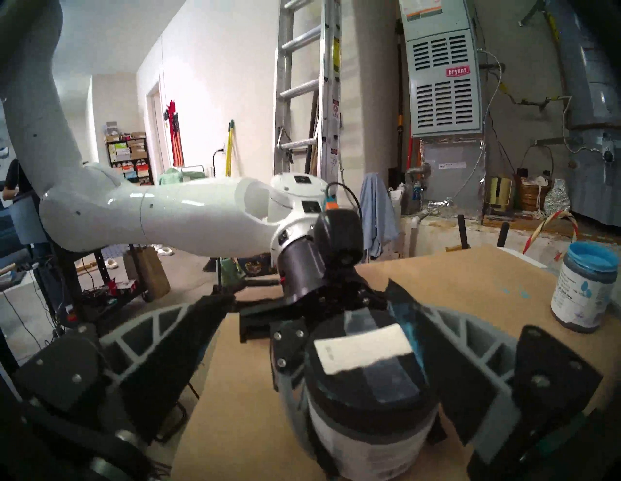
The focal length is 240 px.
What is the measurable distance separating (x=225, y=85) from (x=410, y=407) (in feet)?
8.822

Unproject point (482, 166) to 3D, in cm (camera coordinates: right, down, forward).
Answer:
(93.9, -36.4, 115.0)

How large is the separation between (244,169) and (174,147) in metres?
1.768

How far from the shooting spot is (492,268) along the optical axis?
325 millimetres

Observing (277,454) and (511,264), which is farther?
(511,264)

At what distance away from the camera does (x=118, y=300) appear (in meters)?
1.585

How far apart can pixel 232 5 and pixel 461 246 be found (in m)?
2.721

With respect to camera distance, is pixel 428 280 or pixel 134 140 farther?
pixel 134 140

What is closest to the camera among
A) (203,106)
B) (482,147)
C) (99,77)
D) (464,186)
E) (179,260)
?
(482,147)

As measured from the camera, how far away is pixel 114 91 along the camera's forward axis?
3623 mm

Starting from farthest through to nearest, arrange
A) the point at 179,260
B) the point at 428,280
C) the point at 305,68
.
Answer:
1. the point at 179,260
2. the point at 305,68
3. the point at 428,280

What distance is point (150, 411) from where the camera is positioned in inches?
2.29

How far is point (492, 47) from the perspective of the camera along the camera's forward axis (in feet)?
4.124

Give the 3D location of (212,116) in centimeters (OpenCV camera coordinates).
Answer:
(-101.4, -126.9, 240.4)

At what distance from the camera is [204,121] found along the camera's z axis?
99.69 inches

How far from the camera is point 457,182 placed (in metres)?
1.261

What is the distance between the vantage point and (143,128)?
13.572 ft

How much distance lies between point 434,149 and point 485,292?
4.158 feet

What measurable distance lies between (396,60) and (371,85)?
498mm

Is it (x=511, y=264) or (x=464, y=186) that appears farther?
(x=464, y=186)

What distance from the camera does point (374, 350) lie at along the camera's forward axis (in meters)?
0.108

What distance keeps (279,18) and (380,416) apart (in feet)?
6.105

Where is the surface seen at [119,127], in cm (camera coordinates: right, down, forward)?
(-352.6, -199.7, 383.2)
